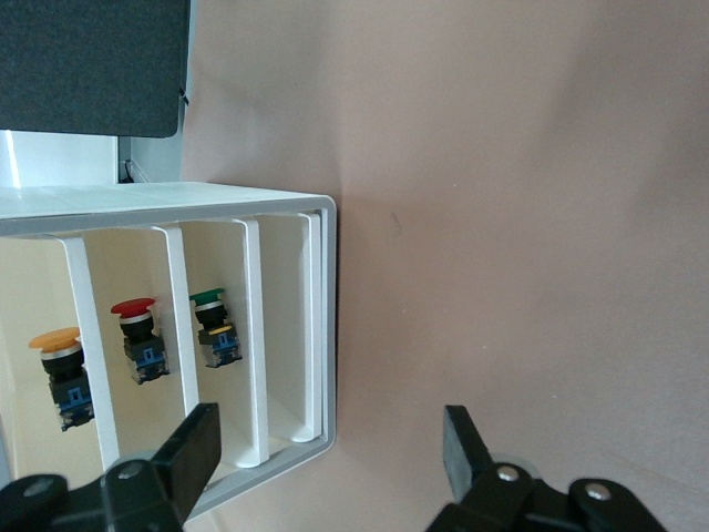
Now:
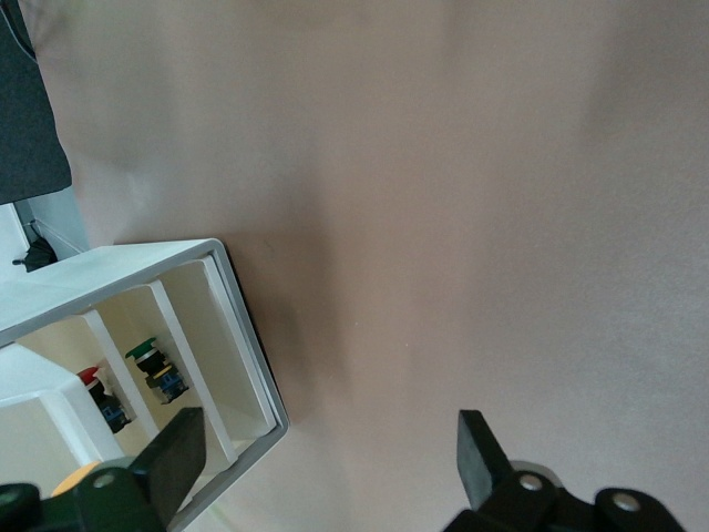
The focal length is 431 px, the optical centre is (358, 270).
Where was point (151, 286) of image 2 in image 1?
[246, 225]
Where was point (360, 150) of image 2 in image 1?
[592, 116]
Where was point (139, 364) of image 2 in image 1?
[198, 312]
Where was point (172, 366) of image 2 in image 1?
[232, 327]
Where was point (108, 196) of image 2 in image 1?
[219, 131]
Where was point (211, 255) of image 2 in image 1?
[318, 215]
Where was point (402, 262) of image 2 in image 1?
[596, 283]
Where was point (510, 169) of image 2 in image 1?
out of view
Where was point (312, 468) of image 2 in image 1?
[343, 499]
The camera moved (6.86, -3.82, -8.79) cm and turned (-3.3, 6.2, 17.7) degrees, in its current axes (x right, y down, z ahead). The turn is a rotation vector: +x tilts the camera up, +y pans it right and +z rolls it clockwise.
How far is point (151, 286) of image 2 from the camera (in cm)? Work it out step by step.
In image 1: (246, 225)
Lens distortion: small
Without the rotation = (246, 225) rotated by (3.3, -6.2, -17.7) degrees = (182, 243)
Disparity in y = 243 − 286 = -43 px
Pixels from centre = 243 − 270 = -27 px
Depth = (focal length × move down − pixels from centre × move ahead) ÷ disparity = (431 × (-3.82) − (-27) × (-8.79)) ÷ (-43) = (-1646.42 − 237.33) ÷ (-43) = -1883.75 ÷ (-43) = 43.8 cm
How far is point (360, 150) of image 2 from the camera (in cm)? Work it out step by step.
In image 1: (592, 116)
Lens distortion: small
Without the rotation = (592, 116) rotated by (3.3, -6.2, -17.7) degrees = (481, 39)
Disparity in x = 481 − 360 = 121 px
Pixels from centre = 481 − 358 = 123 px
Depth = (focal length × move right − pixels from centre × move ahead) ÷ disparity = (431 × 6.86 − 123 × (-8.79)) ÷ 121 = (2956.66 − (-1081.17)) ÷ 121 = 4037.83 ÷ 121 = 33.4 cm
